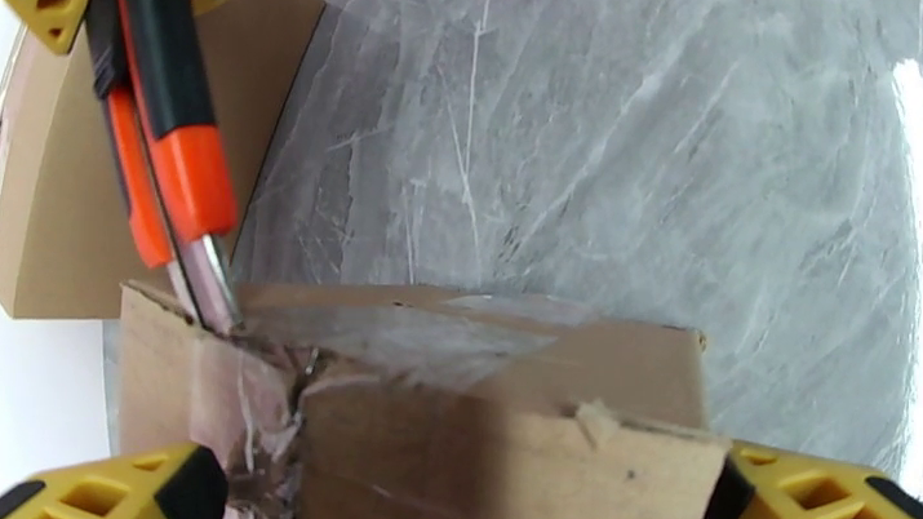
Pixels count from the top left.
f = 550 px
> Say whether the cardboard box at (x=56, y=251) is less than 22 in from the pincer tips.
yes
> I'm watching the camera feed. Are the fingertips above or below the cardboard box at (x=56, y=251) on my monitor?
below
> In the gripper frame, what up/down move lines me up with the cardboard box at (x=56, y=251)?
down: 1.4 in
